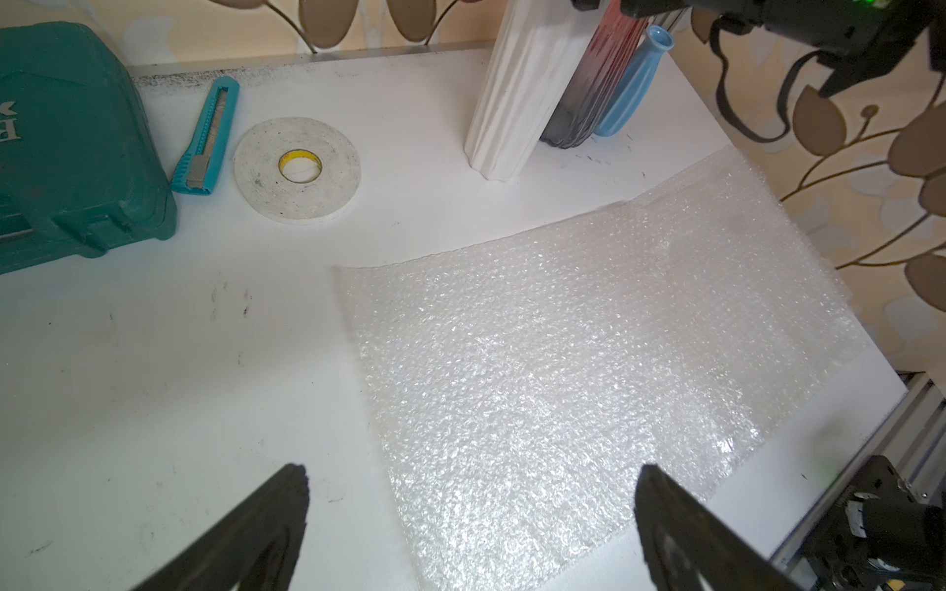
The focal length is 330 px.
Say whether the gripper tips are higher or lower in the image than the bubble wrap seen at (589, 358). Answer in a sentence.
The gripper tips are lower in the image.
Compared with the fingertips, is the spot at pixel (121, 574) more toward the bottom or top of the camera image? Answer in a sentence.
The spot at pixel (121, 574) is nearer the bottom of the camera image than the fingertips.
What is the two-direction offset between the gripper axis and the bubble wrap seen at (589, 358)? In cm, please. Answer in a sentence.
Aligning the claw with the bubble wrap seen at (589, 358) in the tool frame takes 13.1 centimetres to the right and 13.8 centimetres down.
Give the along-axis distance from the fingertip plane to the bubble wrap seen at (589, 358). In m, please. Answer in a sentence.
The gripper's remaining advance to be level with the bubble wrap seen at (589, 358) is 0.234 metres.
